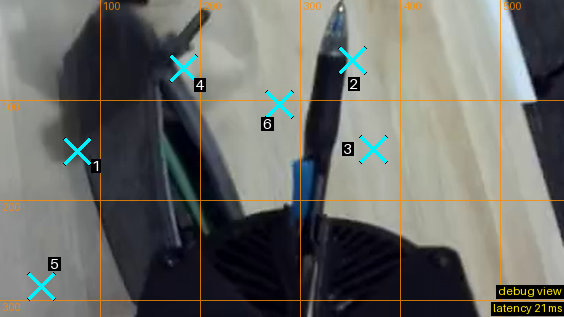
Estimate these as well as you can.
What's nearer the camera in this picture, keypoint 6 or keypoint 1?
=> keypoint 1
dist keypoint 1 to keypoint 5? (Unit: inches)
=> around 3.9 inches
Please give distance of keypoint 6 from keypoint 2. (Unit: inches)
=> around 3.7 inches
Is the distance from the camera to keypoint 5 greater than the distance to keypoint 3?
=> no
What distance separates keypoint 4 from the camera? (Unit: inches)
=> around 17.7 inches
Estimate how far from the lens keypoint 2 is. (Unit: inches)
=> around 20.5 inches
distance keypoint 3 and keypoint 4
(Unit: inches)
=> around 7.3 inches
